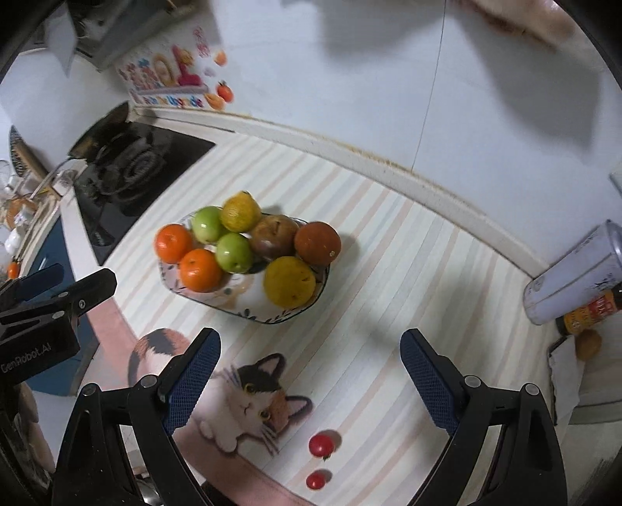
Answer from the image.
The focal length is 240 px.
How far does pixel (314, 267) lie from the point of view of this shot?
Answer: around 29.8 cm
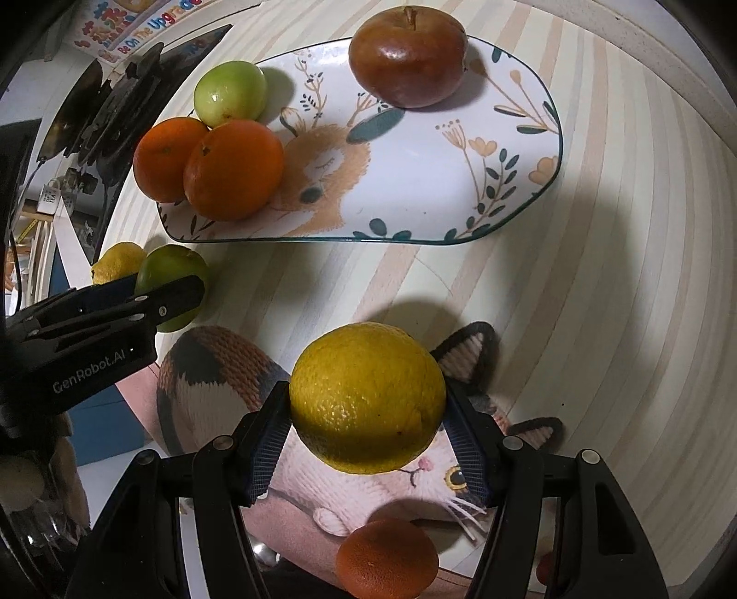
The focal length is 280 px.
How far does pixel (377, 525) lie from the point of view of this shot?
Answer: around 12.4 cm
